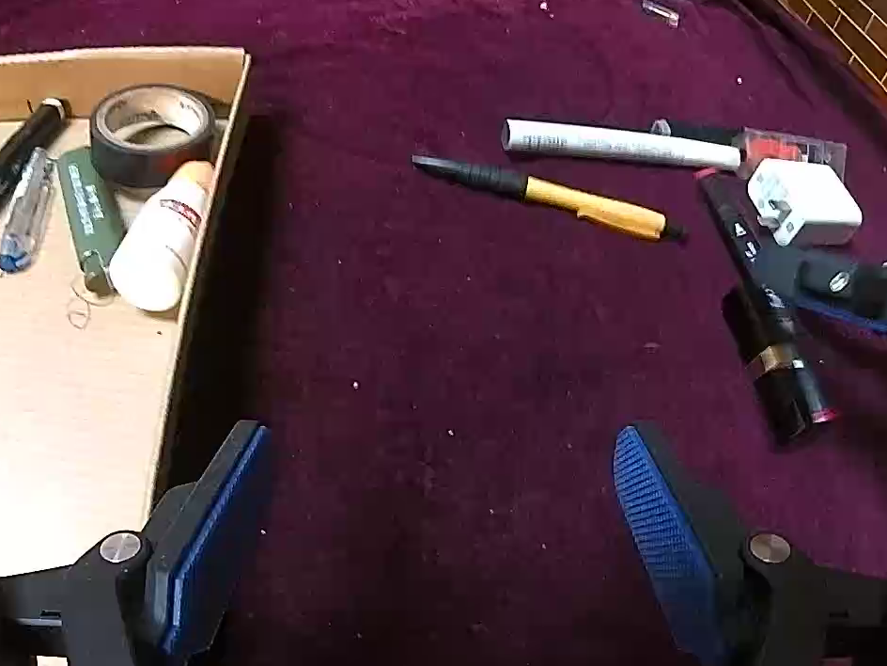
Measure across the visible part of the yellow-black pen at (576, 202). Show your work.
Physical size: about 13.0 cm
Endpoints: (419, 155), (682, 235)
Size in pixels = sqrt((682 - 419)^2 + (235 - 155)^2) = 275 px
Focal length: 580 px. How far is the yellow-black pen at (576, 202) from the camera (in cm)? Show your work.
Depth = focal length * physical size / size in pixels = 580 * 13.0 / 275 = 27.4 cm
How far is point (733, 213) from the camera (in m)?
0.262
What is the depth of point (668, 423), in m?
0.197
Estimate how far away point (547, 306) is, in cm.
22.1
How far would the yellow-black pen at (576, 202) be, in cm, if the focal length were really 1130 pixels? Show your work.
Depth = focal length * physical size / size in pixels = 1130 * 13.0 / 275 = 53.4 cm
